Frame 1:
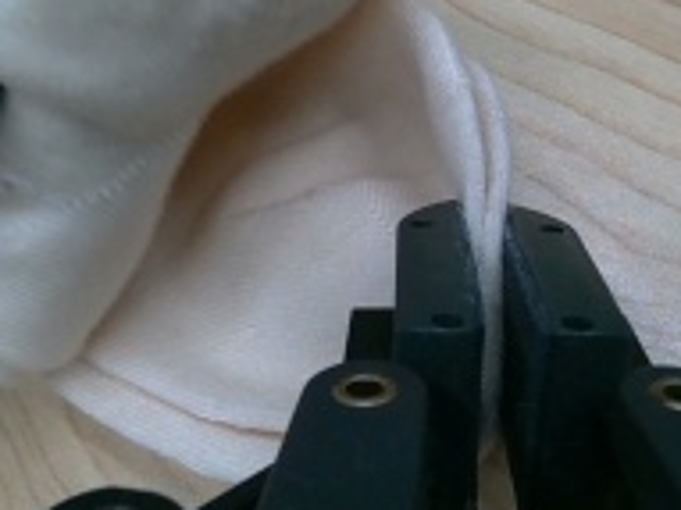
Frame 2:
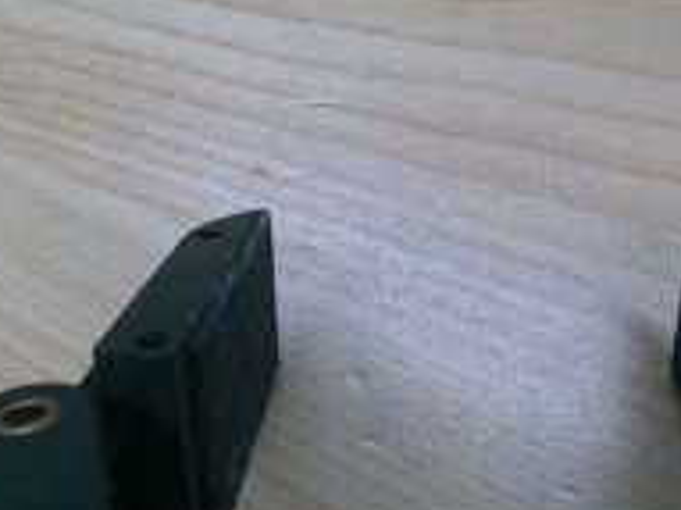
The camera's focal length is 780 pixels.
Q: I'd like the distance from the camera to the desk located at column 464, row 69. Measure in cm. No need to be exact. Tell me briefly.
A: The desk located at column 464, row 69 sits about 13cm away.
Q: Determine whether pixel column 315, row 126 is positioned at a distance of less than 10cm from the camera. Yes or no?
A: no
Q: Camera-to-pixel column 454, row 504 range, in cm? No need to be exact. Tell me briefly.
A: Its depth is about 10cm.
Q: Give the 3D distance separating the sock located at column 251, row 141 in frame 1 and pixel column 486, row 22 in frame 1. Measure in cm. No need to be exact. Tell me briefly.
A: Straight line: 5cm.
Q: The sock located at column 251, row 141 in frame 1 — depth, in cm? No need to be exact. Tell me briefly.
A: 12cm.
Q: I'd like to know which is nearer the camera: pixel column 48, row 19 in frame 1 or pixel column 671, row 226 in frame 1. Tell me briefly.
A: Closer: pixel column 48, row 19 in frame 1
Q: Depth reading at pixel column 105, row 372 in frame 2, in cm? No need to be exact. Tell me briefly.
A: It's roughly 7cm from the lens.
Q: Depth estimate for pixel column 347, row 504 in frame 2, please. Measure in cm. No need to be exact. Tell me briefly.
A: It's about 10cm away.
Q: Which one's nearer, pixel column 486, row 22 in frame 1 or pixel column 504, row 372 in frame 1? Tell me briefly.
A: That would be pixel column 504, row 372 in frame 1.
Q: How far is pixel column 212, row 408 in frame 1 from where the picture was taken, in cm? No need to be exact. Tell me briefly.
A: Its depth is about 10cm.
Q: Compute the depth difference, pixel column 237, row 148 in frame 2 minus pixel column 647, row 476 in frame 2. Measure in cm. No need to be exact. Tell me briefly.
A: 3cm more distance.
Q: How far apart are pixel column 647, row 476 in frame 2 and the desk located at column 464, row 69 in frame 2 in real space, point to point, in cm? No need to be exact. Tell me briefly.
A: approx 7cm
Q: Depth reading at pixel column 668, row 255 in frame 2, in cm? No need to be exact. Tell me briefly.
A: That's 11cm.
